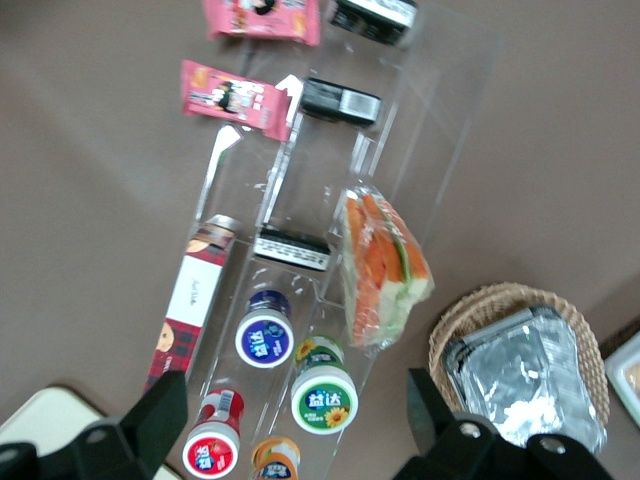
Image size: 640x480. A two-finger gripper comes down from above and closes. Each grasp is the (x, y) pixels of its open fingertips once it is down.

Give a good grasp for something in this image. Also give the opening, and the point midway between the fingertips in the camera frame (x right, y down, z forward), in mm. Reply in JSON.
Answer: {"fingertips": [[330, 133], [344, 80]], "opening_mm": 53, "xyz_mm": [13, -132, 382]}

